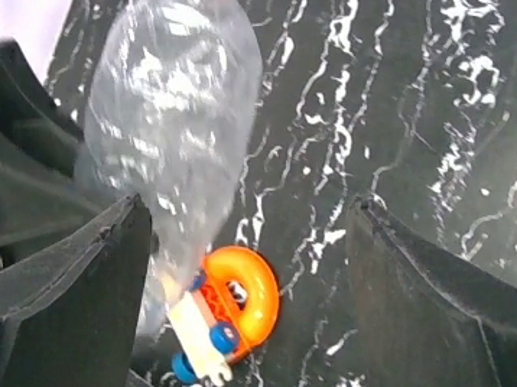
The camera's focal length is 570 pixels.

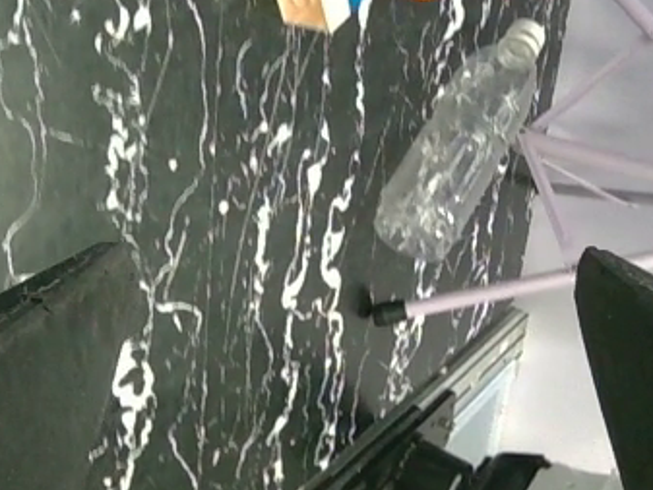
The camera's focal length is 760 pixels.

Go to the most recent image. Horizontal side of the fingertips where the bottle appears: right
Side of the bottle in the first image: left.
